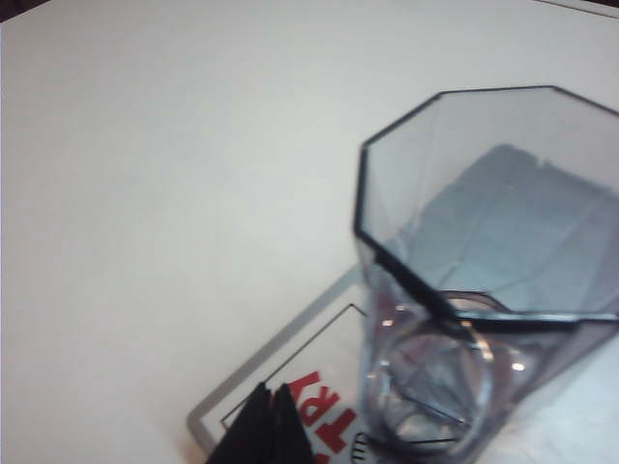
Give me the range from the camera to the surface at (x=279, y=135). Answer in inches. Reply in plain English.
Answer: The z-distance from the camera to the surface at (x=279, y=135) is 13.1in.
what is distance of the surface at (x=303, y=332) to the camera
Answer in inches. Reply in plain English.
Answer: From the viewpoint of this photo, the surface at (x=303, y=332) is 8.1in away.
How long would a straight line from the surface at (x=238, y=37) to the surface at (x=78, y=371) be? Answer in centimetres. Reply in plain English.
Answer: A string stretched from the surface at (x=238, y=37) to the surface at (x=78, y=371) would measure 34.2cm.
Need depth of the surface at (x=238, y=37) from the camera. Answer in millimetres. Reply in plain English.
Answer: The depth of the surface at (x=238, y=37) is 441mm.
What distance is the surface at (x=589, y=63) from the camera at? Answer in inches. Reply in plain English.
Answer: From the viewpoint of this photo, the surface at (x=589, y=63) is 12.9in away.
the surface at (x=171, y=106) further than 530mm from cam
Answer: Nope.
